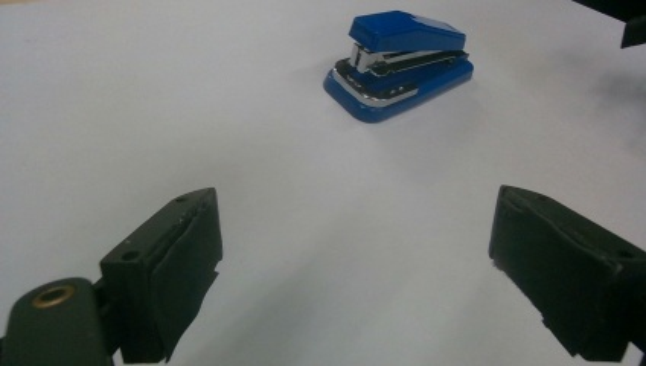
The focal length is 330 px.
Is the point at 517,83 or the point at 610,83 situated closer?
the point at 517,83

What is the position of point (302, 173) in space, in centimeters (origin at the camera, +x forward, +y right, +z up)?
(19.4, -1.2, 0.6)

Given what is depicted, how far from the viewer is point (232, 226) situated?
165mm

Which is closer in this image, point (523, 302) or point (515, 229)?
point (515, 229)

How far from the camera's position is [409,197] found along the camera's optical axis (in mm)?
194

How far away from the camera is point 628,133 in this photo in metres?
0.275

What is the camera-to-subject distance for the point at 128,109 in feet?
0.675

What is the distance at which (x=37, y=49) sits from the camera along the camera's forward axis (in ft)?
0.749

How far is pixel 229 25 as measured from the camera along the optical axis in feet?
0.945

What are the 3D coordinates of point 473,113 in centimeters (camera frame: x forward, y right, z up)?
(25.9, 11.8, 5.5)

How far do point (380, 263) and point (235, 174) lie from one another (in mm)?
92

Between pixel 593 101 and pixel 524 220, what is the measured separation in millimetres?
309

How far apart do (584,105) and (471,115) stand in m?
0.124

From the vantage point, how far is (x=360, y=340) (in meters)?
0.140

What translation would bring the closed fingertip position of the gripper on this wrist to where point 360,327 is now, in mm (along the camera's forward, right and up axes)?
(30, 7, -55)

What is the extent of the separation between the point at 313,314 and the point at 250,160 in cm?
9.5

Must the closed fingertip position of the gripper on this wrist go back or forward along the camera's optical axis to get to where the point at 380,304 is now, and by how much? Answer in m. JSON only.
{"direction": "forward", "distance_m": 0.038}

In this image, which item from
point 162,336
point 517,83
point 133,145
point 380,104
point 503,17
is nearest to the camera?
point 162,336

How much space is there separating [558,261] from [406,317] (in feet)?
0.297

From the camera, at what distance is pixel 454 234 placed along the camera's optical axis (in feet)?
0.600

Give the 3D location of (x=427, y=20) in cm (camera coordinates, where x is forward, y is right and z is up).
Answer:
(24.1, 7.6, 11.9)

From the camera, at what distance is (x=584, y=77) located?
32.9 centimetres

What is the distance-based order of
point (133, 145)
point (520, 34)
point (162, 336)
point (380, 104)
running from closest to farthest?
point (162, 336), point (133, 145), point (380, 104), point (520, 34)

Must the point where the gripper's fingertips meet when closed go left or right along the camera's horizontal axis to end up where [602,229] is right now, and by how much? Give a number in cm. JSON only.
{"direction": "right", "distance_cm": 5.0}

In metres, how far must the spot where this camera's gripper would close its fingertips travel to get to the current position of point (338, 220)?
0.065

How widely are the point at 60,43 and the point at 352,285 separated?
0.868 feet

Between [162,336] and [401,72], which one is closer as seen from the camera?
[162,336]
